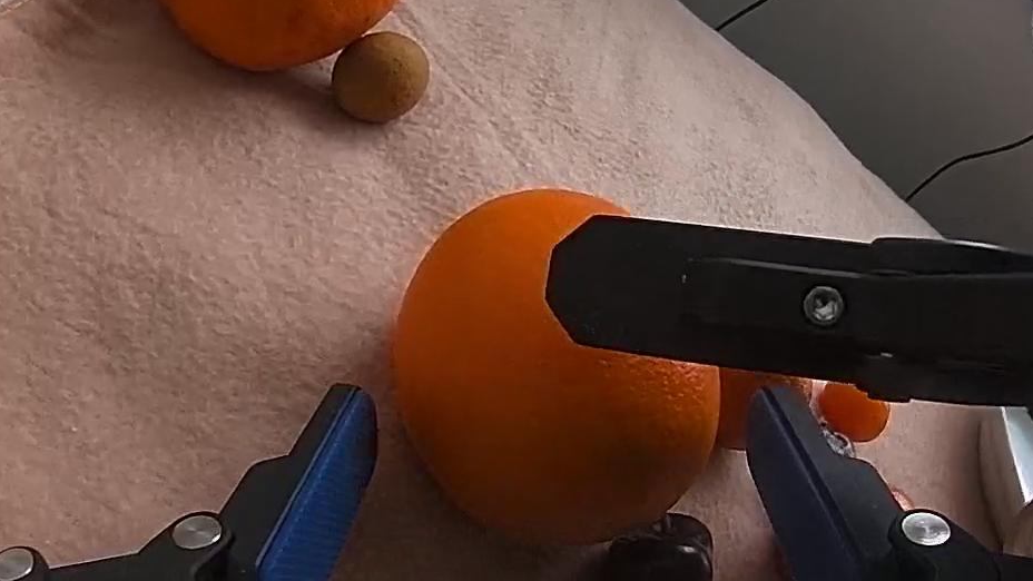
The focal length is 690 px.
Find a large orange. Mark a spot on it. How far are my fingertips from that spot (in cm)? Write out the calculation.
Where the fingertips would meet: at (562, 396), depth ≈ 13.1 cm
Large orange: at (549, 439), depth ≈ 10.7 cm
Ahead = object depth - fingertip depth = 10.7 - 13.1 = -2.4 cm
Right of the fingertips ≈ -0.2 cm
Down from the fingertips ≈ 0.1 cm
Distance = √(ahead² + right² + down²) = √((-2.4)² + (-0.2)² + 0.1²) = 2.4 cm
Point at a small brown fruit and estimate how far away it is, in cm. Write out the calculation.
Pixel: (382, 71)
Edge pixels: (345, 111), (415, 41)
Apparent span = √((415 - 345)² + (111 - 41)²) = 99 px
Actual span ≈ 2.7 cm
Distance = focal length · actual span / apparent span = 690 · 2.7 / 99 = 18.8 cm
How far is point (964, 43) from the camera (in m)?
0.46
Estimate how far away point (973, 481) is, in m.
0.27
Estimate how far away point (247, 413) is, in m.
0.12
